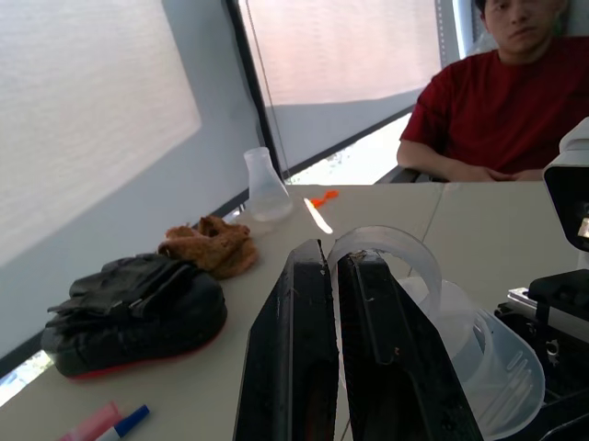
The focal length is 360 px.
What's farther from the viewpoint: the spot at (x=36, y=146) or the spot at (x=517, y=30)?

The spot at (x=517, y=30)

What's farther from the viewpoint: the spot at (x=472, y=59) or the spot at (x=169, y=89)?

The spot at (x=472, y=59)

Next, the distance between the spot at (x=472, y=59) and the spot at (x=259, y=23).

63.9 centimetres

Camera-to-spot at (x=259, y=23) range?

104.7 centimetres

